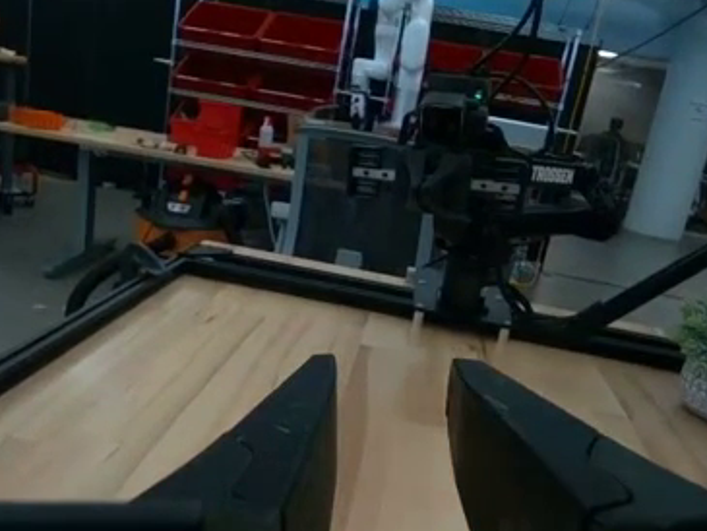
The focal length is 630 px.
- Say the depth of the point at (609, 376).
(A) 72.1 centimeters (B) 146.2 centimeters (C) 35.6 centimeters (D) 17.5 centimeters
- A
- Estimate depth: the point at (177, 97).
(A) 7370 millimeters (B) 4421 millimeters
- B
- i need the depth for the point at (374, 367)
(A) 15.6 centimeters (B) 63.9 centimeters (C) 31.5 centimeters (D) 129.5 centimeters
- B
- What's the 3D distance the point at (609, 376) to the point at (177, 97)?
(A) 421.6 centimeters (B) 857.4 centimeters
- A
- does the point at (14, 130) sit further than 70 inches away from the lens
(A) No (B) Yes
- B
